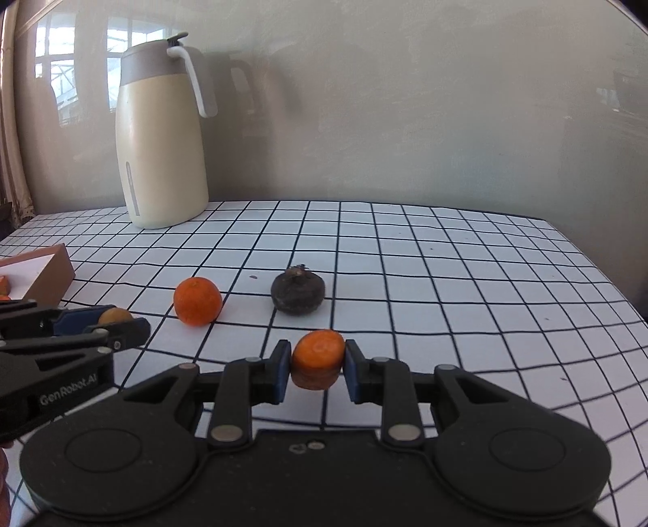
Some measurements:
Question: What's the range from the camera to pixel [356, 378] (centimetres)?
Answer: 10.2 cm.

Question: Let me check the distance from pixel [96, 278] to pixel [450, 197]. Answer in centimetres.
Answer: 54.2 cm.

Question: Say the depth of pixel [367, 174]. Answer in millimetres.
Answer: 472 mm.

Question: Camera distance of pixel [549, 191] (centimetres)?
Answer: 43.5 cm.

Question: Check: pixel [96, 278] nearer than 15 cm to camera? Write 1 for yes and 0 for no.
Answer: 0

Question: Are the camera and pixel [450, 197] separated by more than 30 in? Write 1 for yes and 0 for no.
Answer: 0

